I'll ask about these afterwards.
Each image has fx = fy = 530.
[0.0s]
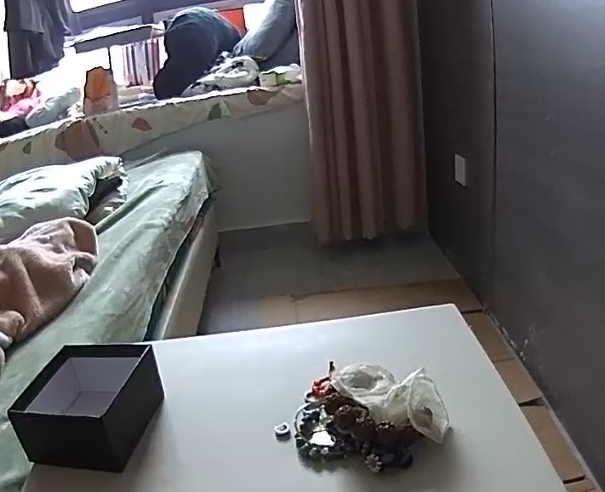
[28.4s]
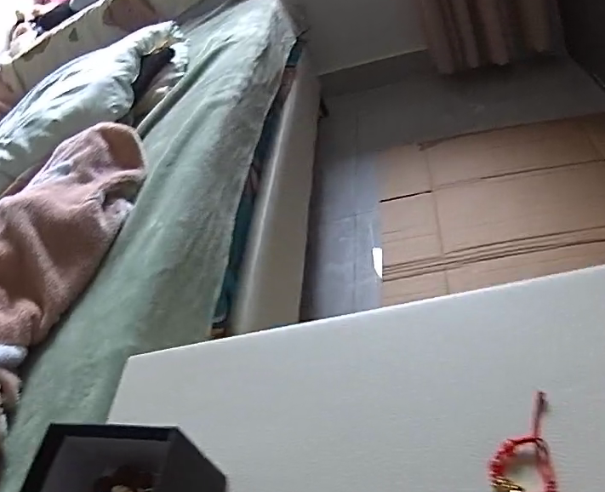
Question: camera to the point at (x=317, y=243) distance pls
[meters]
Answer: 1.18

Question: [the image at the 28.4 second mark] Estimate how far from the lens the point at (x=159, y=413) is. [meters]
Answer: 0.34

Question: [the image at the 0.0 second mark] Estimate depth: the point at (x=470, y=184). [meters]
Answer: 1.51

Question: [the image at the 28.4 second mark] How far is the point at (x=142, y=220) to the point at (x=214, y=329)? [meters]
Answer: 0.15

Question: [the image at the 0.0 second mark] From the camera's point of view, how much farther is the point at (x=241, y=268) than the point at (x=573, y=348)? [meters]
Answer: 1.01

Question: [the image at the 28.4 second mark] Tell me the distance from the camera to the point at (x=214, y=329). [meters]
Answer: 0.61

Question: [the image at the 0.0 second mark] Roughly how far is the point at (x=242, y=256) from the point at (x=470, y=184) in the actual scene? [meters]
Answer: 0.94

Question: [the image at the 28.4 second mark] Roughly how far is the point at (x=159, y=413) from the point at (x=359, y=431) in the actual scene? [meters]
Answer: 0.15

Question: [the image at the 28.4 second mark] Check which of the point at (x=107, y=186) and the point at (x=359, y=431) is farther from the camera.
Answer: point at (x=107, y=186)

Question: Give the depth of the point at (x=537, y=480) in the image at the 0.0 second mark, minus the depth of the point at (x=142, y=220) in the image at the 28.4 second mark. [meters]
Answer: -0.26

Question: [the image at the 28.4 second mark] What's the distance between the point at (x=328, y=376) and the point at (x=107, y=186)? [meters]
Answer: 0.40

